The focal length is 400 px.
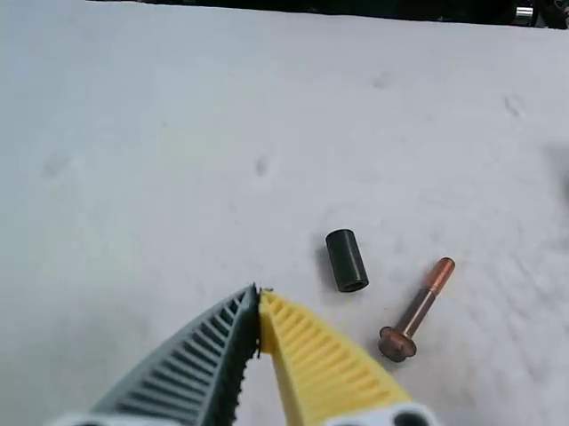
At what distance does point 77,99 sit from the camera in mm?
319

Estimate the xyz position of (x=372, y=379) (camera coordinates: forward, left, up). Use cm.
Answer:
(8.7, -1.9, -3.6)

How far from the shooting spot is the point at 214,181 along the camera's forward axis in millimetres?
280

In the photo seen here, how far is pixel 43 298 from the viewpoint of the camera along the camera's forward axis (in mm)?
227

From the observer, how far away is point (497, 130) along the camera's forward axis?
1.054 ft

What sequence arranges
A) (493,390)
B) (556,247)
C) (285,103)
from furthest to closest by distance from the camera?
(285,103) → (556,247) → (493,390)

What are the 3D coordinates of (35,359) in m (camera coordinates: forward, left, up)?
(0.208, 0.130, -0.075)

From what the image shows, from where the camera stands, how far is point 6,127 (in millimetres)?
299

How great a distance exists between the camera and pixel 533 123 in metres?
0.327

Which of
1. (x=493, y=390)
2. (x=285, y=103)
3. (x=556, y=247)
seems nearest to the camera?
(x=493, y=390)

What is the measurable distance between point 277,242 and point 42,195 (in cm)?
15.9

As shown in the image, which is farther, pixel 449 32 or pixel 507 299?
pixel 449 32

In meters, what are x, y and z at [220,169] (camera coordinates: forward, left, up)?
(0.286, 0.047, 0.032)

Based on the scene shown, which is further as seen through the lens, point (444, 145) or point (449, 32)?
point (449, 32)

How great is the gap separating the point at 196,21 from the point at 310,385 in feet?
1.257

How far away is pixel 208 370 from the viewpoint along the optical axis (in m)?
0.088

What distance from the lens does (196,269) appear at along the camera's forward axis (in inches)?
9.51

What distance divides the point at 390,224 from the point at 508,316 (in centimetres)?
8.6

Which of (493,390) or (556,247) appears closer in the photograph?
(493,390)

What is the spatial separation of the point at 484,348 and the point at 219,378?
188 millimetres

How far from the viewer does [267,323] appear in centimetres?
11.6

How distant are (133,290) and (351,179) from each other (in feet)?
0.527

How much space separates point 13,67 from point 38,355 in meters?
0.256
